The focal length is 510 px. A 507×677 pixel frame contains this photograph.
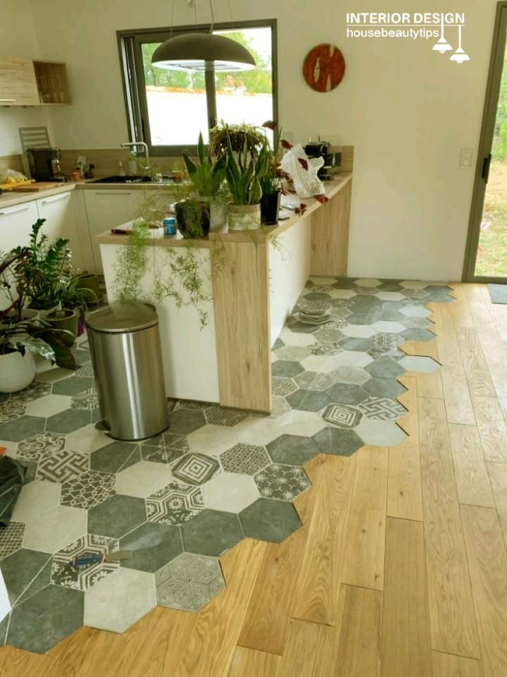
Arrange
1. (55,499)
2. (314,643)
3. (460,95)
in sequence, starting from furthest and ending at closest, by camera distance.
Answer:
(460,95) → (55,499) → (314,643)

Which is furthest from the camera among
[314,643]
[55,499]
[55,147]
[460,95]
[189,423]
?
[55,147]

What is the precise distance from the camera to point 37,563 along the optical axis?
6.24 ft

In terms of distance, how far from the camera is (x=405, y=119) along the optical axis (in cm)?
425

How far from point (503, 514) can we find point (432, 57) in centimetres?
355

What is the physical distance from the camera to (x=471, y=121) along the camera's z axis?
4137 mm

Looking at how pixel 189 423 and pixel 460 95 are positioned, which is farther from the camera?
pixel 460 95

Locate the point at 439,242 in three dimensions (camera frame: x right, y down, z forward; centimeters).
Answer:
(166, -85, 457)

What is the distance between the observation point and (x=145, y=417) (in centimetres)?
256

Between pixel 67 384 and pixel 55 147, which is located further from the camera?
pixel 55 147

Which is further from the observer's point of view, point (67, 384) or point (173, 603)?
point (67, 384)

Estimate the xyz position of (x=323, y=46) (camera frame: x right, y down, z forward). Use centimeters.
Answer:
(57, -238, 418)

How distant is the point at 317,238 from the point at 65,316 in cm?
243

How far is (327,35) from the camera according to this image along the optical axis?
416cm

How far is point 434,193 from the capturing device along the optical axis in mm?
4422

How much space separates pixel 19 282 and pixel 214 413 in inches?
58.8

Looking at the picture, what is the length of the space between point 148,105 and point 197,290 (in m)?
3.07

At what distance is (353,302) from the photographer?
428 cm

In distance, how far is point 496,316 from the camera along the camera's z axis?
390 cm

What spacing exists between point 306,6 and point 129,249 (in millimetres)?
2933

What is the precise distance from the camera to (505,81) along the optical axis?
158 inches

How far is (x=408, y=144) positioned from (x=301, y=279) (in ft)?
4.72

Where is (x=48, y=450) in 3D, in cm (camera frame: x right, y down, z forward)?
(-101, 56, 254)
